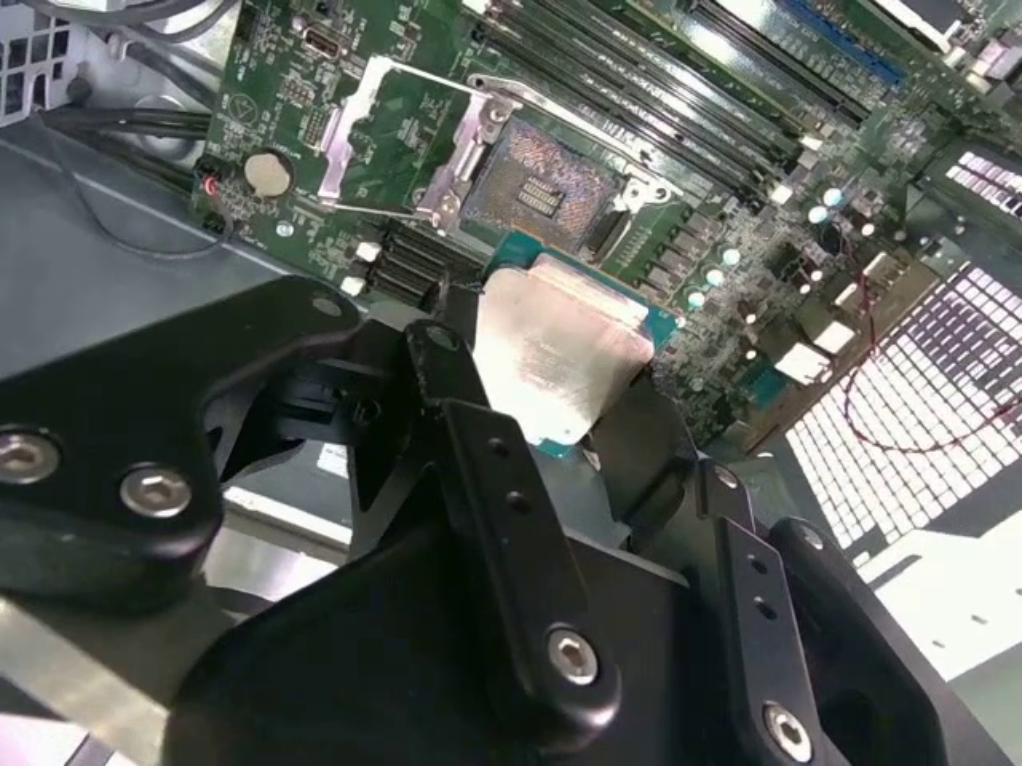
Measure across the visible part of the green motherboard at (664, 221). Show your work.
Actual size ≈ 31.4 cm
Opposite edges: (235, 221), (903, 221)
Apparent size = 903 − 235 = 668 px
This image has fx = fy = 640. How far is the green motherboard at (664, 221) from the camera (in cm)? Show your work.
Distance = focal length × actual size ÷ apparent size = 640 × 31.4 ÷ 668 = 30.1 cm
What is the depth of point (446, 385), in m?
0.099
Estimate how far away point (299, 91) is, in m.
0.268
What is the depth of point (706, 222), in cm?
29.0
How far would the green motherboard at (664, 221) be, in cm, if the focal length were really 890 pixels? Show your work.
Distance = focal length × actual size ÷ apparent size = 890 × 31.4 ÷ 668 = 41.8 cm
